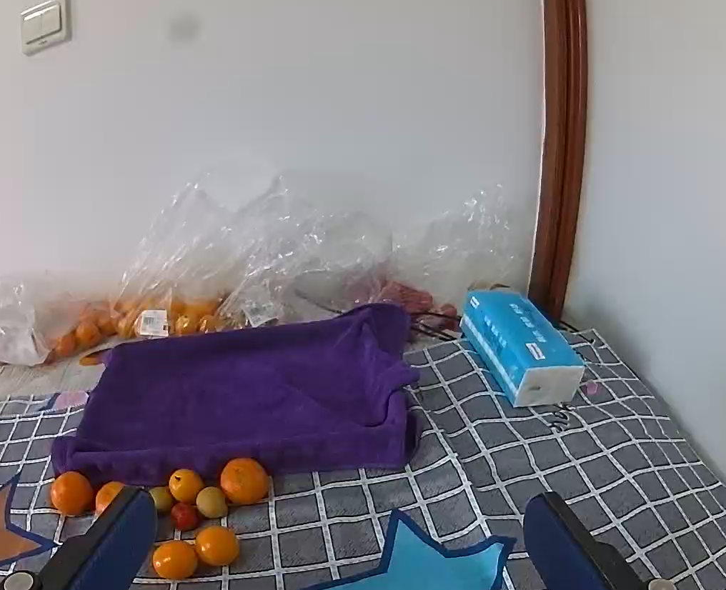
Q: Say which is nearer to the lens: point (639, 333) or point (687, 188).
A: Going with point (687, 188).
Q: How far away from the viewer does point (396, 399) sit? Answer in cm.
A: About 41.8 centimeters.
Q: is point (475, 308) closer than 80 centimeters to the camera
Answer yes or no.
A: Yes.
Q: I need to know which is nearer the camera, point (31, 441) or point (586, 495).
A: Pretty sure it's point (586, 495).
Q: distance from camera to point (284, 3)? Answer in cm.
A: Estimated at 53.3 centimeters.
